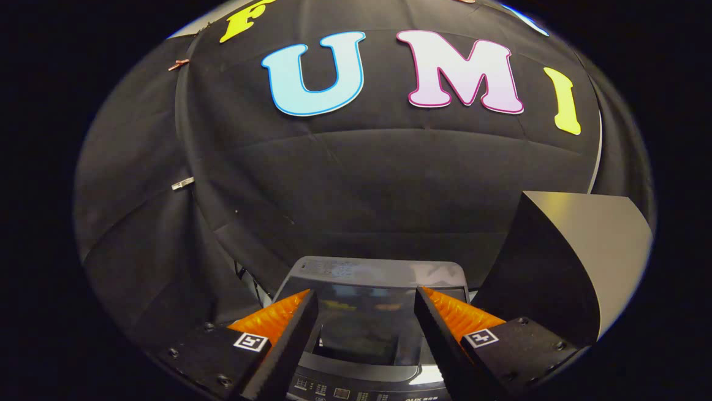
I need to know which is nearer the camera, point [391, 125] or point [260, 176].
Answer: Point [391, 125]
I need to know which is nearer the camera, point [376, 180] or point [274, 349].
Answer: Point [274, 349]
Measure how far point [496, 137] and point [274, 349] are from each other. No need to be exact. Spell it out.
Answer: Sixty-three centimetres
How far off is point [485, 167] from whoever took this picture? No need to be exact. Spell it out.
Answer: Forty-eight centimetres
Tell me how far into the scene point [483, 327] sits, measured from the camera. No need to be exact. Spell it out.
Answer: Seven centimetres
